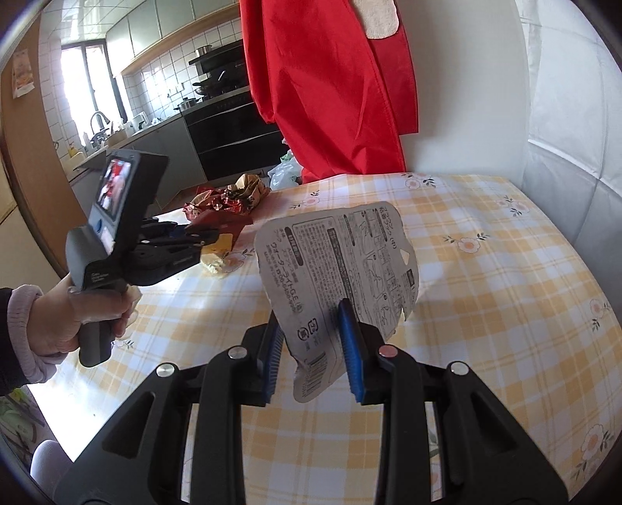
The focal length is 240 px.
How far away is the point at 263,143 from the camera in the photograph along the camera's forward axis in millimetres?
1743

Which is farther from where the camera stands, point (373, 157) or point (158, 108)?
point (158, 108)

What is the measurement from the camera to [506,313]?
17.4cm

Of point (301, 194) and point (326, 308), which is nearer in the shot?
point (326, 308)

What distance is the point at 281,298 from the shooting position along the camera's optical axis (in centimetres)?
10.1

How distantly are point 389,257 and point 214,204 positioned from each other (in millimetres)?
319

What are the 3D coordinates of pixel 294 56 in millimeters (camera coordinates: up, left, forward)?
(313, 28, 296)

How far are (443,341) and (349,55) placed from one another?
1.305 ft

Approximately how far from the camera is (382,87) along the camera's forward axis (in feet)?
0.97

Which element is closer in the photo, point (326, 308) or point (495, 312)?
point (326, 308)

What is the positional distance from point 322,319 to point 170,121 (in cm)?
219.2

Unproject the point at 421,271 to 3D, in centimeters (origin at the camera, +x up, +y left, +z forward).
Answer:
(-2.5, -12.2, 24.5)

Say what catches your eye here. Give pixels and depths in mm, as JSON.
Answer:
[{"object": "printed card", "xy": [342, 264], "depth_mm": 130}]

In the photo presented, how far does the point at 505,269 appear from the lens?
212 millimetres

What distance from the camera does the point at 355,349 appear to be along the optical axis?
8.3cm

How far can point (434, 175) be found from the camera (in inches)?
15.49

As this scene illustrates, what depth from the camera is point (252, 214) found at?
1.374 feet

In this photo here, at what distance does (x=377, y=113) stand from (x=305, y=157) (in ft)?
0.55
